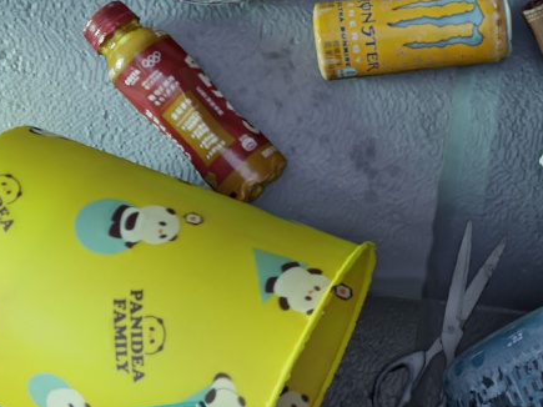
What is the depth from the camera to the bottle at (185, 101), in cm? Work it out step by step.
Edges: (95, 12), (264, 189)
Real size across the line of sight ~ 18.4 cm
Size in pixels = sqrt((264 - 95)**2 + (189 - 12)**2) = 245 px
Focal length ~ 1150 px
Depth = focal length * real size / size in pixels = 1150 * 18.4 / 245 = 86.4 cm
